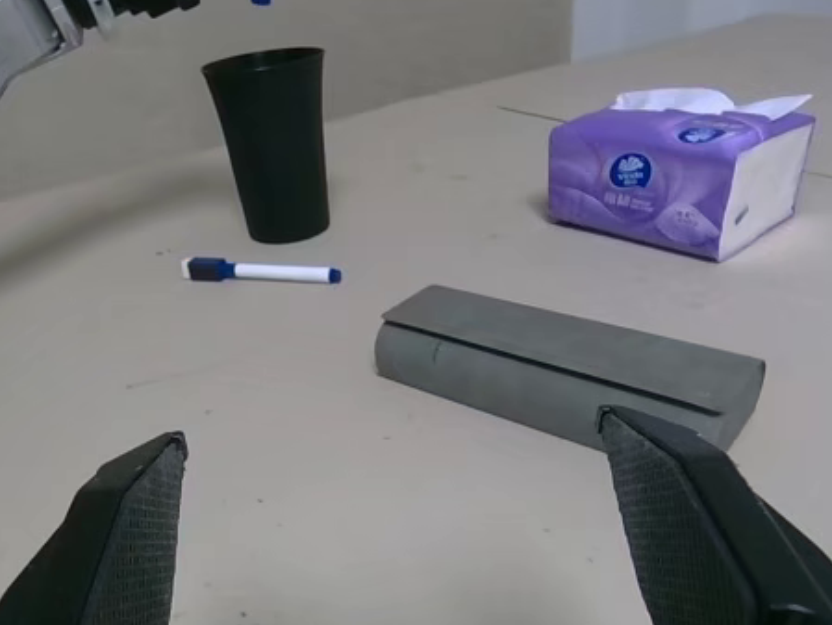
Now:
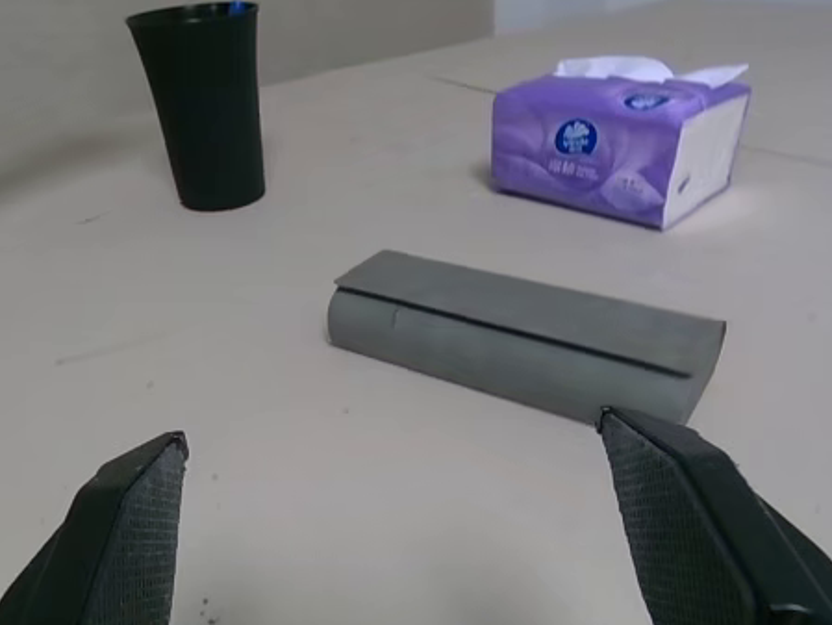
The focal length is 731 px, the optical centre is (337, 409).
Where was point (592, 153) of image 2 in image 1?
[646, 185]
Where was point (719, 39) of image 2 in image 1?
[802, 60]
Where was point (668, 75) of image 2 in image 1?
[727, 106]
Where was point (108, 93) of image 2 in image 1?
[192, 127]
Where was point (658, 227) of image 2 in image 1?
[714, 259]
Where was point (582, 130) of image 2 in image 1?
[637, 164]
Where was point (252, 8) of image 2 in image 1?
[319, 53]
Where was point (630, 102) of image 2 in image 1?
[685, 136]
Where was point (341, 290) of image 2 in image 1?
[388, 323]
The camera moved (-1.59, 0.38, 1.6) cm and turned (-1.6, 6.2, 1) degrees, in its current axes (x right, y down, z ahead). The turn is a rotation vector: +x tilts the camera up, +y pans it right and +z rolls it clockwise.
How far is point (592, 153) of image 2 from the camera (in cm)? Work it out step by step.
Match in image 1: (646, 185)
Lens distortion: small
Corrected for the turn = (646, 185) rotated by (1.6, -6.2, -1) degrees = (555, 167)
Shift in x = 555 - 592 = -37 px
Pixels from centre = 555 - 337 = 218 px
Depth = (focal length · move right - pixels from centre · move ahead) / shift = (731 · (-1.59) - 218 · 1.6) / (-37) = (-1162.29 - 348.8) / (-37) = -1511.09 / (-37) = 40.8 cm
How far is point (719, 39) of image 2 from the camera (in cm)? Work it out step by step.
Match in image 1: (802, 60)
Lens distortion: too large to triangulate
Estimated depth ≈ 79.7 cm
